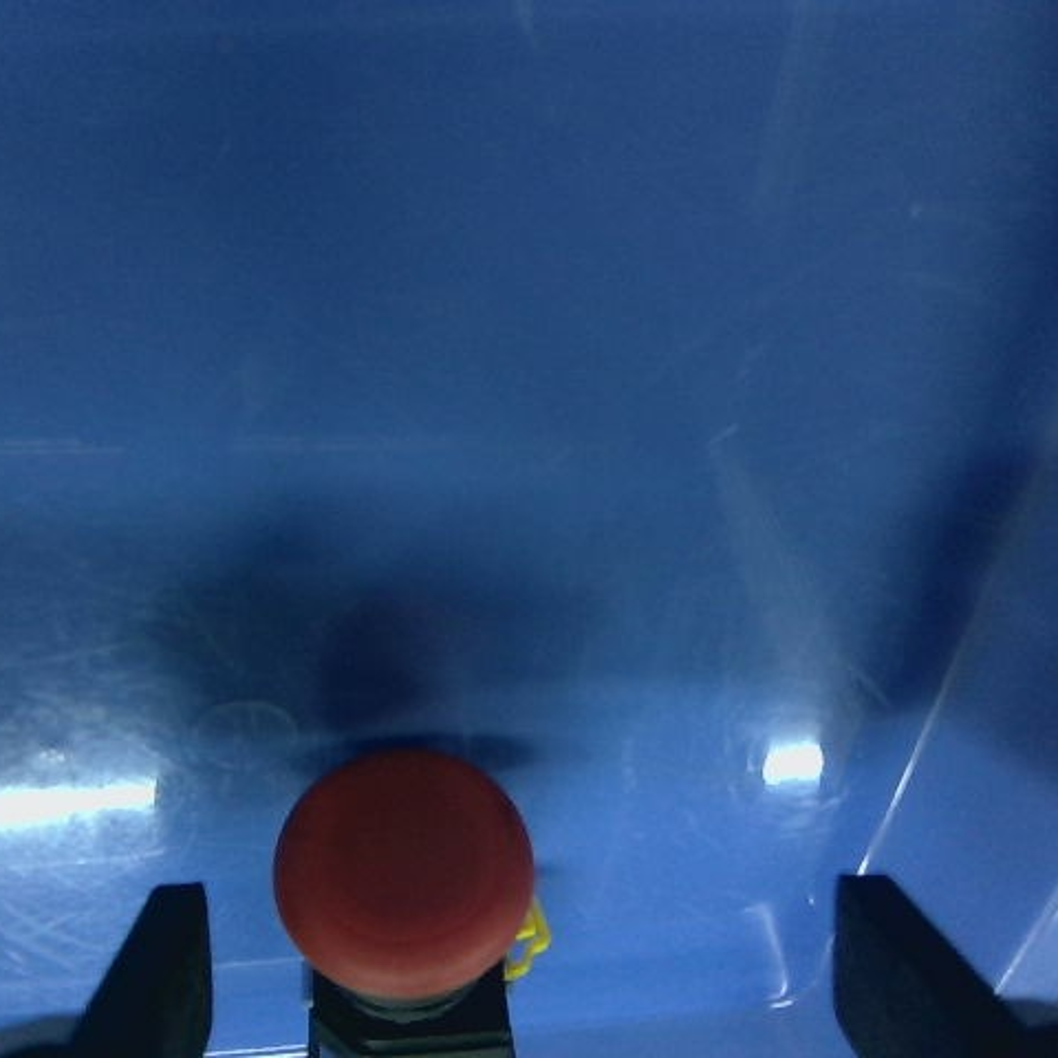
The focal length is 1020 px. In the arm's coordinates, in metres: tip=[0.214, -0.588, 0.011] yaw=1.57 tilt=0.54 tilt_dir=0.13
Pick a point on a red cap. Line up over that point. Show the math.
Red cap: at (402, 865)
Spot straight below the gripper: (495, 790)
Offset right in the image ≈ -0.017 m
Offset up in the image ≈ 0.014 m (measured parallel to the ground, though from here the point appears below the landing spot)
Image right, in the arm's axes = (cos(yaw), sin(yaw)) = (cos(1.57), sin(1.57)) = (0.001, 1.000)
Image up, in the arm's axes = (-sin(yaw), cos(yaw)) = (-1.000, 0.001)
Move = offset right * image right + offset up * image up = -0.017 * (0.001, 1.000) + 0.014 * (-1.000, 0.001) = (-0.014, -0.017) m
Goal = tip + move = (0.214, -0.588) + (-0.014, -0.017) = (0.200, -0.605) m
Distance to move = sqrt((-0.014)^2 + (-0.017)^2) = 0.022 m
Lined up before moving (within 0.02 m)? 0.022 >= 0.02, so no
